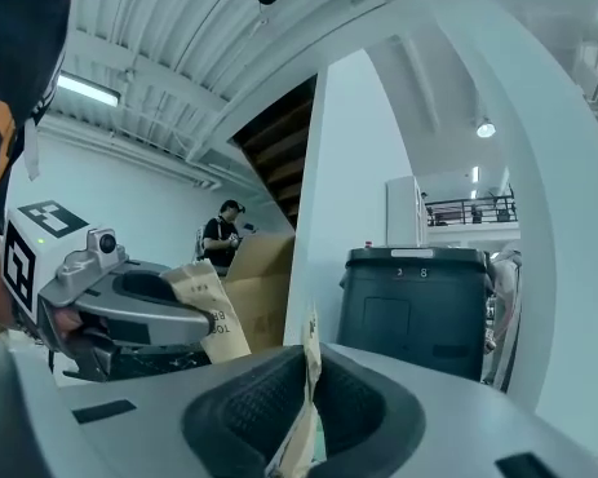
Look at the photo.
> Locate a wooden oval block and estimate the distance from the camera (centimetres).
Not in this picture.
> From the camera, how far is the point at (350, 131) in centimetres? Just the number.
124.3
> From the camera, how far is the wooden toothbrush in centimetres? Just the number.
Not in this picture.
